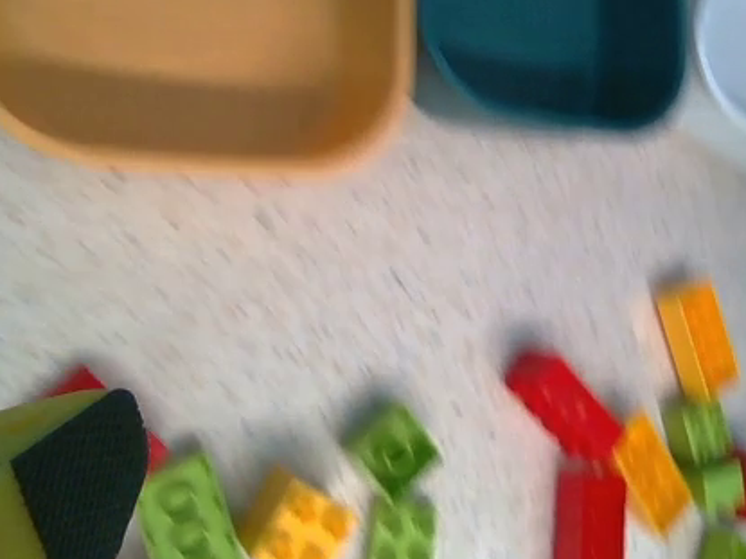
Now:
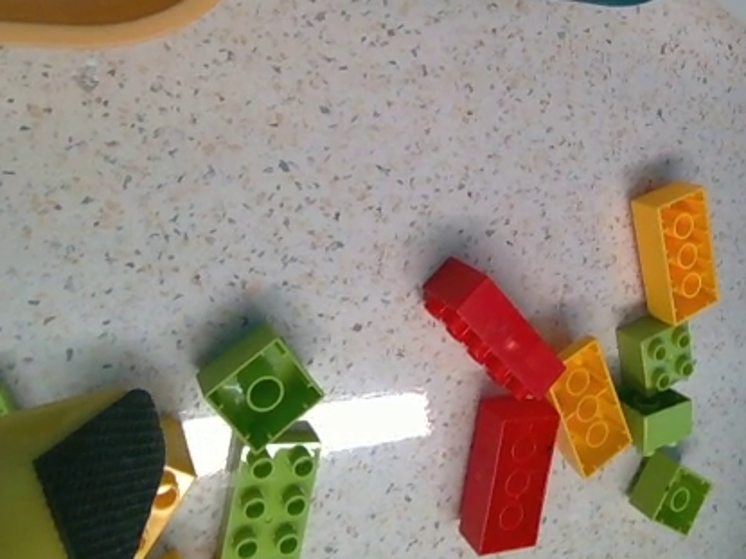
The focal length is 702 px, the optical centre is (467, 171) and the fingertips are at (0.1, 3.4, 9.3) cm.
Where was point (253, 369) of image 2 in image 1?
[385, 434]
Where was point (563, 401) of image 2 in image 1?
[628, 468]
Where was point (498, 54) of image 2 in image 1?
[542, 189]
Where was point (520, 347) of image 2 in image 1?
[588, 417]
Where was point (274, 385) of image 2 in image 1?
[402, 446]
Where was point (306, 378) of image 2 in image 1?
[428, 440]
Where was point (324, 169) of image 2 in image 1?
[425, 281]
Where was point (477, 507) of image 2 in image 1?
out of view
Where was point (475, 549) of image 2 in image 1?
out of view
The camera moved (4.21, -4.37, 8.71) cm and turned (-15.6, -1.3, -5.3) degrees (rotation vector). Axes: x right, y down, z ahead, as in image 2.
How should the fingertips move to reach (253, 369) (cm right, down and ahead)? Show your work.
Match in image 1: (385, 434)
Lens distortion: small
Corrected for the turn = (385, 434) rotated by (15.6, 1.3, 5.3) degrees = (392, 224)
Disparity in y = 224 - 369 = -145 px
Pixels from centre = 224 - 171 = 53 px
Depth = (focal length * move down - pixels from centre * move ahead) / disparity = (702 * (-4.37) - 53 * 8.71) / (-145) = (-3067.74 - 461.63) / (-145) = -3529.37 / (-145) = 24.3 cm
Right of the camera = (x - centre x) * depth / focal length = (253 - 467) * 24.3 / 702 = -7.4 cm
Down from the camera = (y - centre y) * depth / focal length = (369 - 171) * 24.3 / 702 = 6.9 cm
From the fingertips = (right, down, depth) - fingertips = (-7.4, 6.9, 24.3) - (0.1, 3.4, 9.3) = (-7.5, 3.5, 15.0) cm
Would closing now pinch that exact spot? no
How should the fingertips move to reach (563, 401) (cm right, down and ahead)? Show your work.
Match in image 1: (628, 468)
Lens distortion: small
Corrected for the turn = (628, 468) rotated by (15.6, 1.3, 5.3) degrees = (615, 275)
Disparity in y = 275 - 401 = -126 px
Pixels from centre = 275 - 171 = 104 px
Depth = (focal length * move down - pixels from centre * move ahead) / disparity = (702 * (-4.37) - 104 * 8.71) / (-126) = (-3067.74 - 905.84) / (-126) = -3973.58 / (-126) = 31.5 cm
Right of the camera = (x - centre x) * depth / focal length = (563 - 467) * 31.5 / 702 = 4.3 cm
Down from the camera = (y - centre y) * depth / focal length = (401 - 171) * 31.5 / 702 = 10.3 cm
From the fingertips = (right, down, depth) - fingertips = (4.3, 10.3, 31.5) - (0.1, 3.4, 9.3) = (4.2, 6.9, 22.2) cm
Would closing now pinch that exact spot? no
